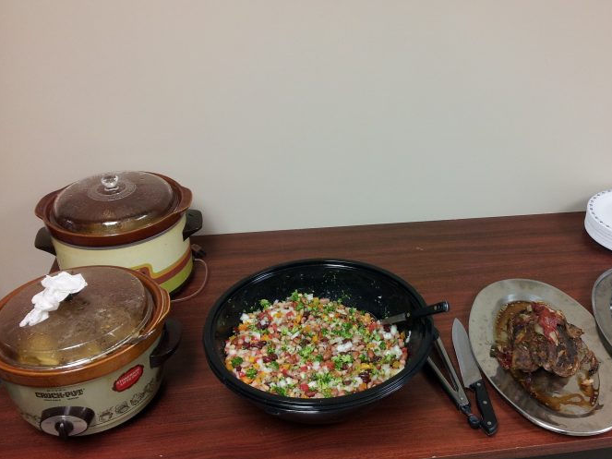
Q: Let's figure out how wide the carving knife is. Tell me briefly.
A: 3 cm or so.
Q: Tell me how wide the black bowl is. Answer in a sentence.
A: I'd estimate 40 cm.
